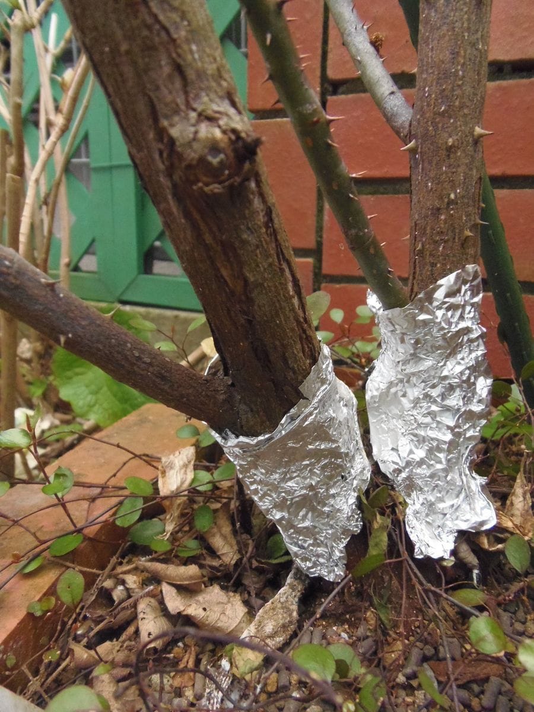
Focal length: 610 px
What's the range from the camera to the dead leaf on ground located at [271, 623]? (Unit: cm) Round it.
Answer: 28
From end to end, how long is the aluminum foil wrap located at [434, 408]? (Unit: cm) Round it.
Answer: 13
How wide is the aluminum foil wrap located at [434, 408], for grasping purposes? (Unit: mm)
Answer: 57
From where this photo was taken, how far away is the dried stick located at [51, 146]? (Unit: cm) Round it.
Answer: 47
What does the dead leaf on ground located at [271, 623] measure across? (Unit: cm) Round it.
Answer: 2
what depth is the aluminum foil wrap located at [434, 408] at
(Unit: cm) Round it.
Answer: 30
